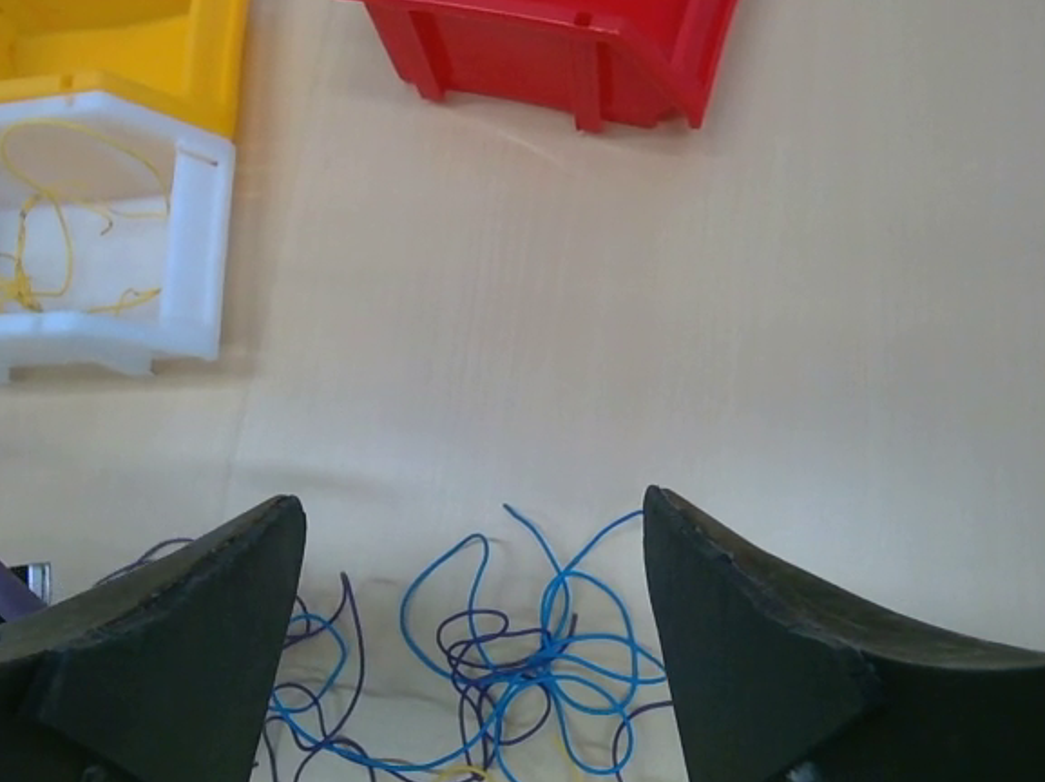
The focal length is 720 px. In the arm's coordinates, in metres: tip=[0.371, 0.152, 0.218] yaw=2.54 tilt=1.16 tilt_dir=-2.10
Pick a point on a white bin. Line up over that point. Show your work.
White bin: pixel (176, 252)
Going straight down, the gripper lands at: (560, 570)
Offset right in the picture ≈ -0.178 m
Offset up in the picture ≈ 0.153 m
Picture right, in the arm's axes = (cos(yaw), sin(yaw)) = (cos(2.54), sin(2.54)) = (-0.824, 0.566)
Picture up, in the arm's axes = (-sin(yaw), cos(yaw)) = (-0.566, -0.824)
Move = offset right * picture right + offset up * picture up = -0.178 * (-0.824, 0.566) + 0.153 * (-0.566, -0.824) = (0.060, -0.227) m
Goal = tip + move = (0.371, 0.152) + (0.060, -0.227) = (0.431, -0.075) m
Length of the move = sqrt(0.060^2 + (-0.227)^2) = 0.235 m
Lined up to begin with (within 0.02 m)? 0.235 >= 0.02, so no
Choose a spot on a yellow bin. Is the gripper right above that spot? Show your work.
Yellow bin: pixel (156, 40)
Going straight down, the gripper lands at: (560, 570)
Offset right in the picture ≈ -0.231 m
Offset up in the picture ≈ 0.319 m
Picture right, in the arm's axes = (cos(yaw), sin(yaw)) = (cos(2.54), sin(2.54)) = (-0.824, 0.566)
Picture up, in the arm's axes = (-sin(yaw), cos(yaw)) = (-0.566, -0.824)
Move = offset right * picture right + offset up * picture up = -0.231 * (-0.824, 0.566) + 0.319 * (-0.566, -0.824) = (0.010, -0.394) m
Goal = tip + move = (0.371, 0.152) + (0.010, -0.394) = (0.381, -0.242) m
Length of the move = sqrt(0.010^2 + (-0.394)^2) = 0.394 m
Lined up (within 0.02 m)? 0.394 >= 0.02, so no
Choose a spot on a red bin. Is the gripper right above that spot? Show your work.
Red bin: pixel (623, 49)
Going straight down, the gripper lands at: (560, 570)
Offset right in the picture ≈ 0.043 m
Offset up in the picture ≈ 0.211 m
Picture right, in the arm's axes = (cos(yaw), sin(yaw)) = (cos(2.54), sin(2.54)) = (-0.824, 0.566)
Picture up, in the arm's axes = (-sin(yaw), cos(yaw)) = (-0.566, -0.824)
Move = offset right * picture right + offset up * picture up = 0.043 * (-0.824, 0.566) + 0.211 * (-0.566, -0.824) = (-0.155, -0.150) m
Goal = tip + move = (0.371, 0.152) + (-0.155, -0.150) = (0.216, 0.002) m
Length of the move = sqrt((-0.155)^2 + (-0.150)^2) = 0.216 m
Lined up (within 0.02 m)? 0.216 >= 0.02, so no
